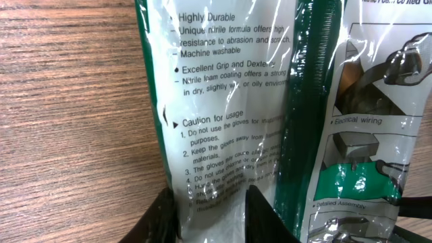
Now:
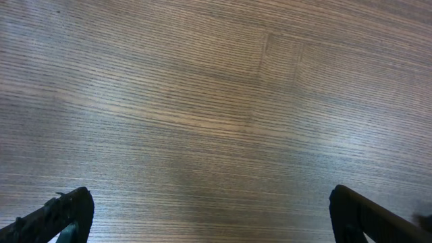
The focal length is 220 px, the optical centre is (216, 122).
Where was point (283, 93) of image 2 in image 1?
out of view
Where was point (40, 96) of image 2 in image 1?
out of view
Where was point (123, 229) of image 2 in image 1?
out of view
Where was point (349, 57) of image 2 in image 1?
out of view
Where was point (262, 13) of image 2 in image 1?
out of view
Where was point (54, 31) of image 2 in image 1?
out of view
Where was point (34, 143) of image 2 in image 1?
out of view
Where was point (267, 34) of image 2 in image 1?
out of view
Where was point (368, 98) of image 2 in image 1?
out of view
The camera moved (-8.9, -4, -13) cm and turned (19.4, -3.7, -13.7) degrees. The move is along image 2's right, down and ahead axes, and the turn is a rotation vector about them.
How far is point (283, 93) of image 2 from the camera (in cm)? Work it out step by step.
Match in image 1: out of view, so can't triangulate
Depth: about 20.8 cm
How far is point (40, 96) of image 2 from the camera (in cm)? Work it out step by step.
Match in image 1: out of view, so can't triangulate
Depth: about 17.3 cm
